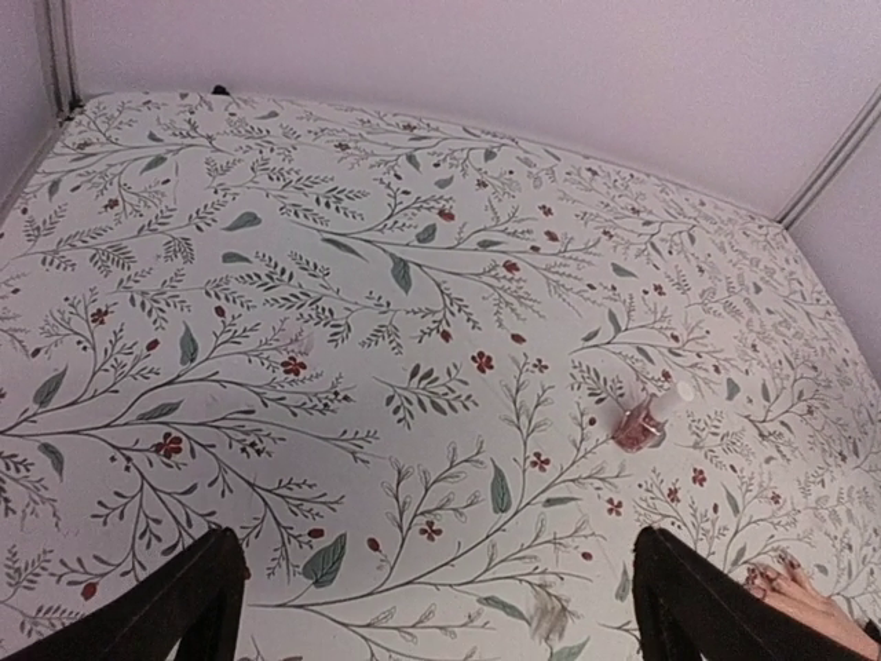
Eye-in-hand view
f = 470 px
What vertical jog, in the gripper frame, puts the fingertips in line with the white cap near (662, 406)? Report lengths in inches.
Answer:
down by 3.7
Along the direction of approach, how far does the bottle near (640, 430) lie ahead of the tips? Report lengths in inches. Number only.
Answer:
7.2
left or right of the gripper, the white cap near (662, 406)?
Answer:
right
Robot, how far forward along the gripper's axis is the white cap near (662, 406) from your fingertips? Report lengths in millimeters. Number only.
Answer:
186
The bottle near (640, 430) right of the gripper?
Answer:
Yes
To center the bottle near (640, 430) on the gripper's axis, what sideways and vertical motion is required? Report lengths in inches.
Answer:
right by 5.7 and down by 4.4
